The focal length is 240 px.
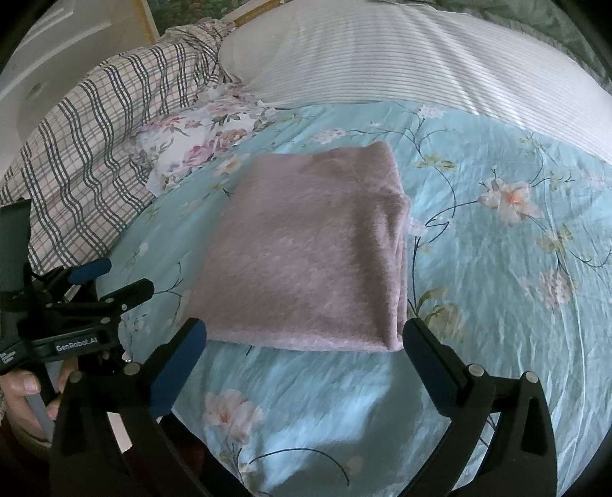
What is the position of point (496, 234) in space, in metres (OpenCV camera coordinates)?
(0.221, -0.024, 0.204)

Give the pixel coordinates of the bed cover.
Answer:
(515,286)

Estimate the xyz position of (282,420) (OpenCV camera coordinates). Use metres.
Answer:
(-0.017, 0.132, 0.156)

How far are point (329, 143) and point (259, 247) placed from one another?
0.951 feet

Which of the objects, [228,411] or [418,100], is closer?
[228,411]

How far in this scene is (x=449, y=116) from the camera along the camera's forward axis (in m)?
0.36

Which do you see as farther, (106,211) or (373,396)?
(106,211)

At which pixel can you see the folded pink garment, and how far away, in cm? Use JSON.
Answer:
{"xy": [306, 249], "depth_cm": 22.3}

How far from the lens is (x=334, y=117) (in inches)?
18.77

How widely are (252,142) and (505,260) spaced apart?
1.888 feet

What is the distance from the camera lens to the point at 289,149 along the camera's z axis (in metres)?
0.45

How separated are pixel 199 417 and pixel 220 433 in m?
0.03

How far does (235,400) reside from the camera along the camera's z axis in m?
0.17

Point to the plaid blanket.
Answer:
[96,134]

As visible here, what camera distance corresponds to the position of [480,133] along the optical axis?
1.026 ft

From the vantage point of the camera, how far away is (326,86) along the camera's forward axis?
0.49 metres

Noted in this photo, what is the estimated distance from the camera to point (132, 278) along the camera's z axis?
329 mm

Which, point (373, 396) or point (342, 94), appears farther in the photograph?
point (342, 94)

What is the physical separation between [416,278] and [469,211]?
5.06 inches

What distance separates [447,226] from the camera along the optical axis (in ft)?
0.80
